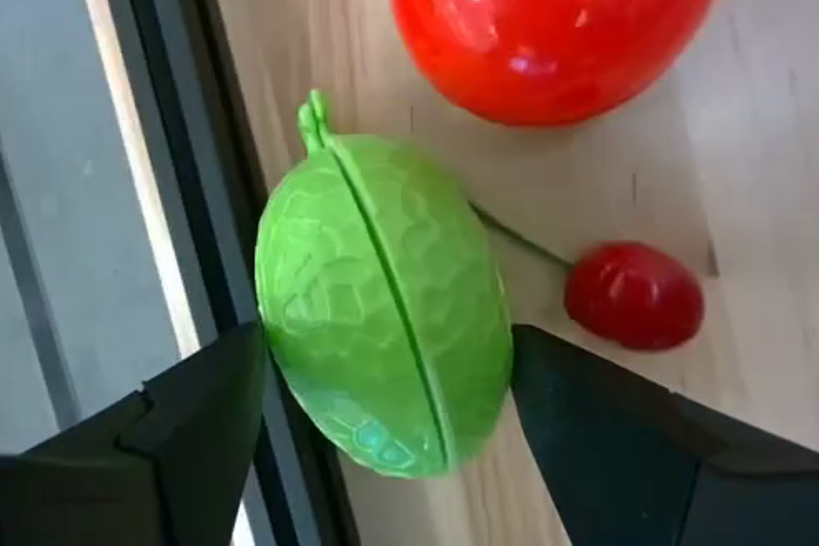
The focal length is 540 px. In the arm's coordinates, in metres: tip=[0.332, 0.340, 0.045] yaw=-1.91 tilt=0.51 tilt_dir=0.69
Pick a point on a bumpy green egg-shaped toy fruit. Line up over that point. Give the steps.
Bumpy green egg-shaped toy fruit: pixel (380, 290)
Spot straight below the gripper: (388, 346)
Offset right in the picture ~ 0.006 m
Offset up in the picture ~ 0.015 m
Picture right, in the arm's axes = (cos(yaw), sin(yaw)) = (cos(-1.91), sin(-1.91)) = (-0.333, -0.943)
Picture up, in the arm's axes = (-sin(yaw), cos(yaw)) = (0.943, -0.333)
Move = offset right * picture right + offset up * picture up = 0.006 * (-0.333, -0.943) + 0.015 * (0.943, -0.333) = (0.012, -0.011) m
Goal = tip + move = (0.332, 0.340) + (0.012, -0.011) = (0.344, 0.329) m
Length of the move = sqrt(0.012**2 + (-0.011)**2) = 0.016 m
Lined up before the move (within 0.02 m)? 0.016 < 0.02, so yes
